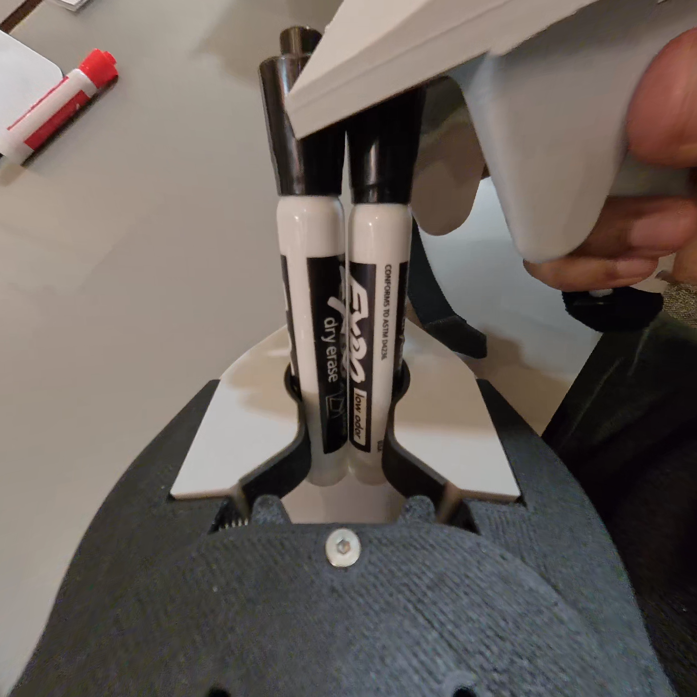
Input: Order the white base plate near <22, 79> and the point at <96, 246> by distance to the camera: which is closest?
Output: The point at <96, 246>.
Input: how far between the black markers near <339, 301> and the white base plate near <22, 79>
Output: 41.9 cm.
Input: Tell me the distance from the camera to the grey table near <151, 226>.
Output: 22.3 cm.
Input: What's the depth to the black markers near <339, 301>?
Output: 7.7 cm.
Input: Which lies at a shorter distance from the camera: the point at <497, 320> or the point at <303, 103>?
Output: The point at <303, 103>.
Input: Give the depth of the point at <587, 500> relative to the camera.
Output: 6.1 cm.
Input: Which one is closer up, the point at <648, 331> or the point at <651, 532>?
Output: The point at <651, 532>.
